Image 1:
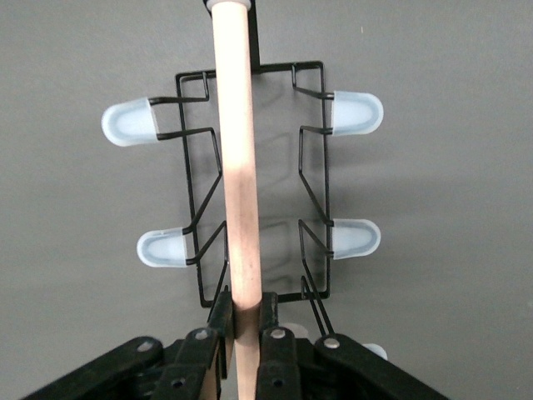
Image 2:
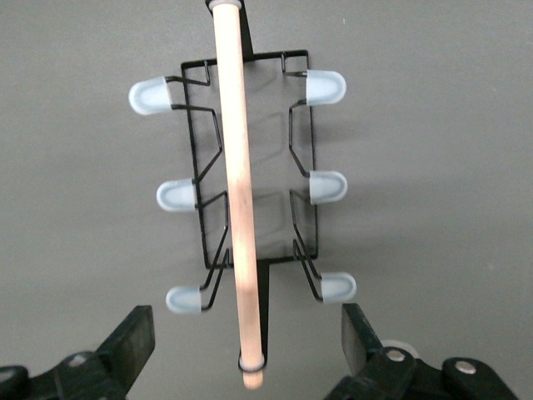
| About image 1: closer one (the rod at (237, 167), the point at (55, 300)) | rod at (237, 167) |
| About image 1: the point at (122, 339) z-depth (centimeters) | 34 |
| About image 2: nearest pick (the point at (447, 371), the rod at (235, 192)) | point at (447, 371) |
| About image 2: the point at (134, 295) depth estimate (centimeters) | 39 |
